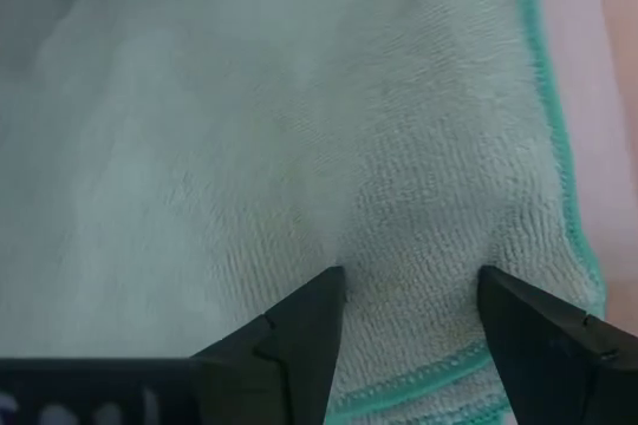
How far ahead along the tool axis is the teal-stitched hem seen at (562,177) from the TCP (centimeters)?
1.0 cm or so.

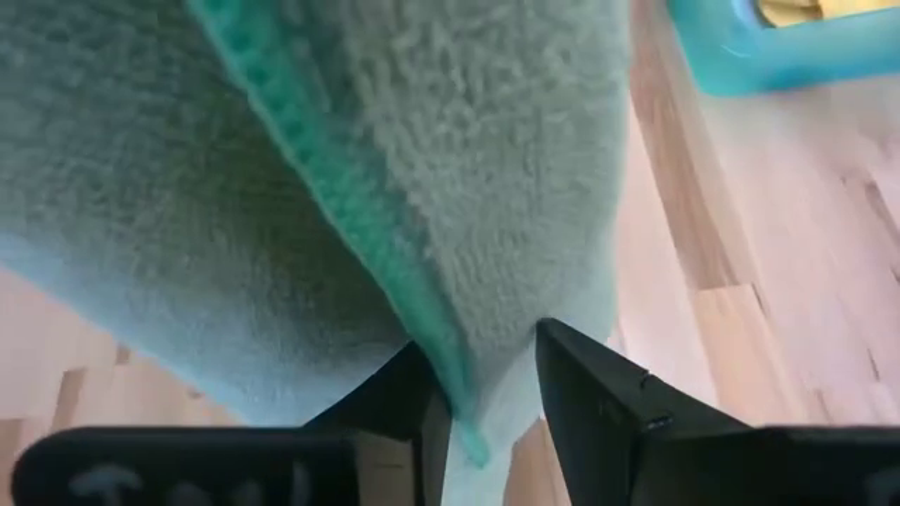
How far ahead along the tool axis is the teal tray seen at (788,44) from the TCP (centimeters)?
22.1 cm or so.

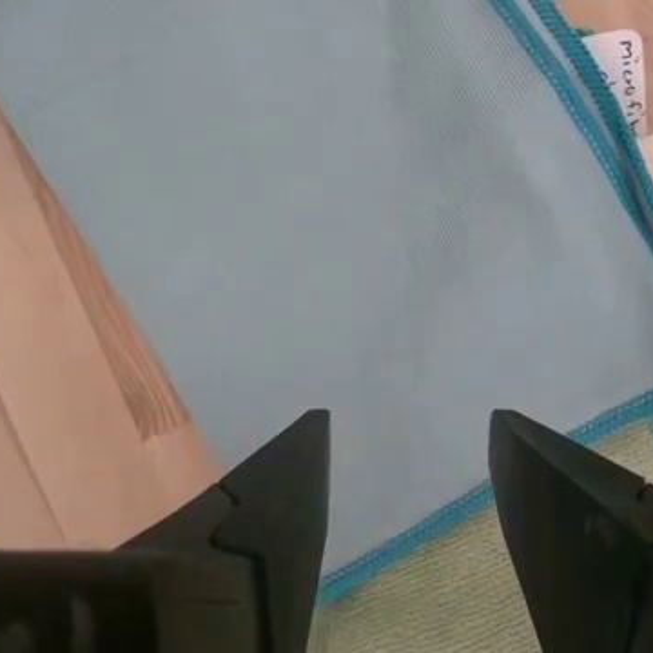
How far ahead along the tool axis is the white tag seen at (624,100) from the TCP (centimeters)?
11.0 cm or so.

